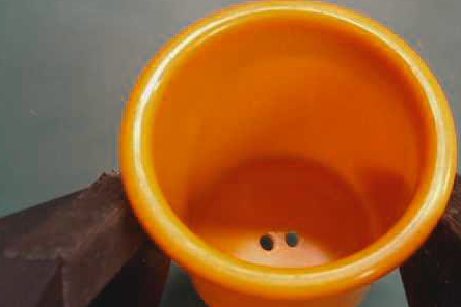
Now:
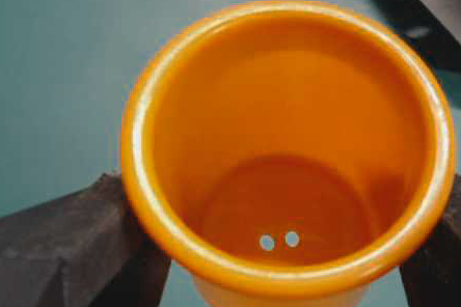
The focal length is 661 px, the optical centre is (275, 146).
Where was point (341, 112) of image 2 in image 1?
moved
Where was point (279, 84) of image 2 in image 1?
moved
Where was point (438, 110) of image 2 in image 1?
moved
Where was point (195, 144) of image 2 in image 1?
moved
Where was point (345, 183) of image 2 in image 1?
moved
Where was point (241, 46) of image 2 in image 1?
moved
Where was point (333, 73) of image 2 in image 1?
moved
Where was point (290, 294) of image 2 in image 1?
moved
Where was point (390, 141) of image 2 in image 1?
moved
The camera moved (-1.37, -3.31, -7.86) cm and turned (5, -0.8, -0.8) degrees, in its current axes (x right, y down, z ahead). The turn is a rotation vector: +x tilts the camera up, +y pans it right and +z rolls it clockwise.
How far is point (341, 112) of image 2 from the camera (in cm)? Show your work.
In image 1: it moved, so can't triangulate
Depth ~ 14.6 cm
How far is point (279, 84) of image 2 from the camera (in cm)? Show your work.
In image 1: it moved, so can't triangulate
Depth ~ 14.4 cm
